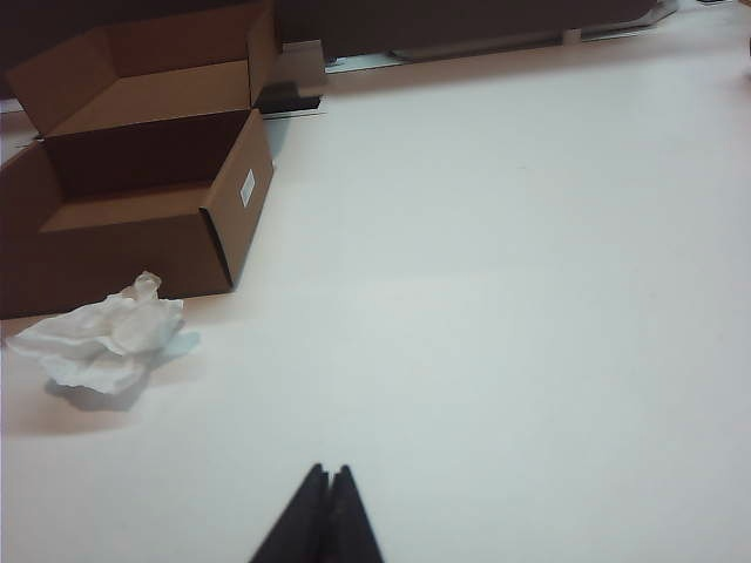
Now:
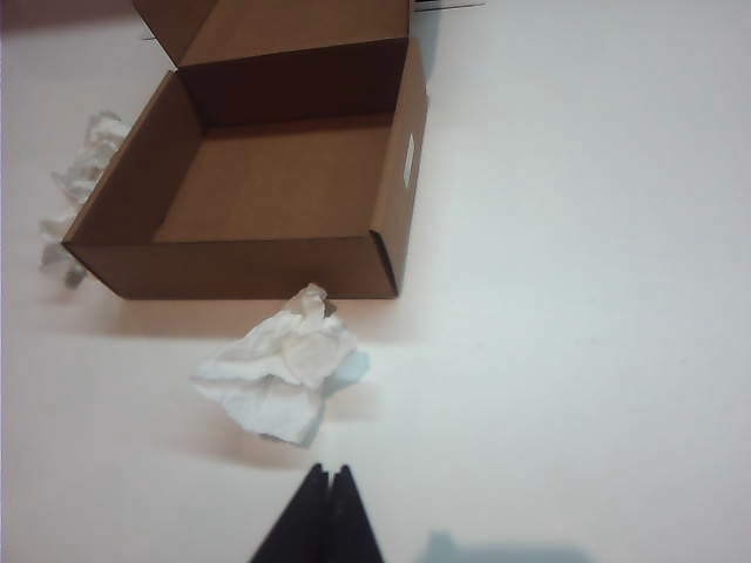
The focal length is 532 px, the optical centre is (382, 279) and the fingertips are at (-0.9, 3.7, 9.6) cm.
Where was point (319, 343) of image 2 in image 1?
[146, 312]
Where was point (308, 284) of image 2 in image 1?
[142, 272]
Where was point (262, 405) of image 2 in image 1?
[82, 372]
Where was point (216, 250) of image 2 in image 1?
[52, 242]
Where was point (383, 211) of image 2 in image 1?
[213, 197]
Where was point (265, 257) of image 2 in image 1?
[101, 247]
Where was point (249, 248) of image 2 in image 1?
[84, 236]
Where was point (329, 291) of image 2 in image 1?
[163, 279]
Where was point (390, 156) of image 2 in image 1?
[225, 166]
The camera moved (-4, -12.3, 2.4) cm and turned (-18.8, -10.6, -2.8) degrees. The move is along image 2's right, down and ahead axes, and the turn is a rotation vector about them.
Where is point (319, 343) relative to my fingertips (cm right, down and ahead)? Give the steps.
In image 1: (146, 312)
Lens distortion: small
Without the rotation = (146, 312) rotated by (18.8, 10.6, 2.8) degrees = (253, 128)
Parallax in y = 128 − 343 = -215 px
Pixels from centre = 128 − 279 = -151 px
Depth = (focal length × move down − pixels from centre × move ahead) ÷ parallax = (532 × (-12.3) − (-151) × 2.4) ÷ (-215) = (-6543.6 − (-362.4)) ÷ (-215) = -6181.2 ÷ (-215) = 28.7 cm
Right of the camera = (x − centre x) × depth ÷ focal length = (319 − 382) × 28.7 ÷ 532 = -3.4 cm
Down from the camera = (y − centre y) × depth ÷ focal length = (343 − 279) × 28.7 ÷ 532 = 3.5 cm
Offset = (right, down, depth) − fingertips = (-3.4, 3.5, 28.7) − (-0.9, 3.7, 9.6) = (-2.5, -0.2, 19.1) cm
Is that point where the fingertips would close? no
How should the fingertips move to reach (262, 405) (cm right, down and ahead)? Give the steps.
In image 1: (82, 372)
Lens distortion: small
Without the rotation = (82, 372) rotated by (18.8, 10.6, 2.8) degrees = (201, 184)
Parallax in y = 184 − 405 = -221 px
Pixels from centre = 184 − 279 = -95 px
Depth = (focal length × move down − pixels from centre × move ahead) ÷ parallax = (532 × (-12.3) − (-95) × 2.4) ÷ (-221) = (-6543.6 − (-228)) ÷ (-221) = -6315.6 ÷ (-221) = 28.6 cm
Right of the camera = (x − centre x) × depth ÷ focal length = (262 − 382) × 28.6 ÷ 532 = -6.5 cm
Down from the camera = (y − centre y) × depth ÷ focal length = (405 − 279) × 28.6 ÷ 532 = 6.8 cm
Offset = (right, down, depth) − fingertips = (-6.5, 6.8, 28.6) − (-0.9, 3.7, 9.6) = (-5.6, 3.1, 19.0) cm
Is that point where the fingertips would close? no
